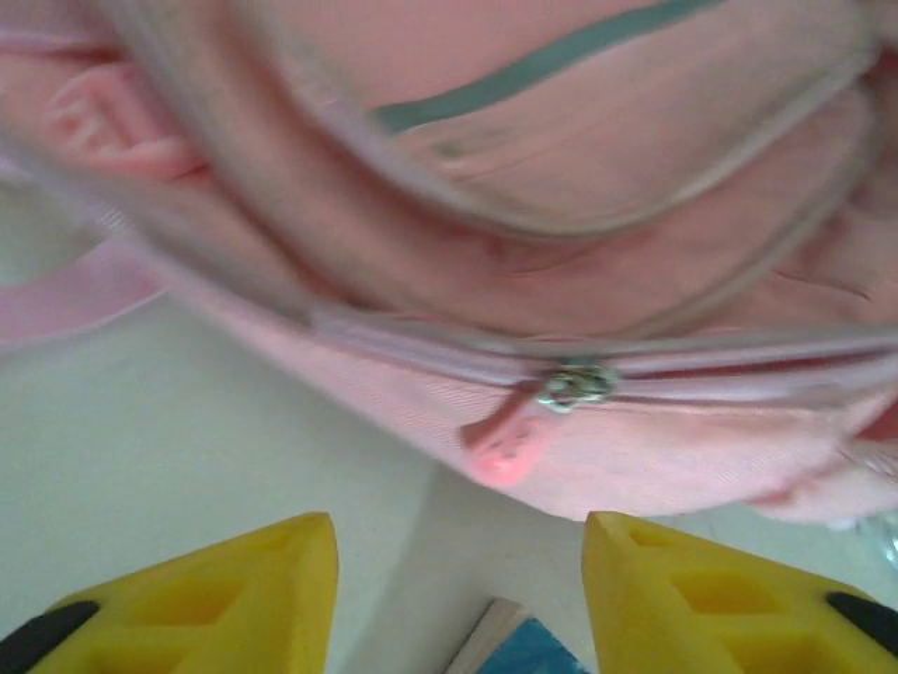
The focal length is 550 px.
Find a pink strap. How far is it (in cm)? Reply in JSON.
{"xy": [101, 287], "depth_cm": 16.8}
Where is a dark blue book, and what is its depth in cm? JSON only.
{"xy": [510, 642], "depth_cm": 16.3}
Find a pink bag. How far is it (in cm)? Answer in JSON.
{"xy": [481, 245], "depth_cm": 15.0}
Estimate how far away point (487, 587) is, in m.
0.187
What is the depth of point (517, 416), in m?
0.121
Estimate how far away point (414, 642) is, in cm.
17.3
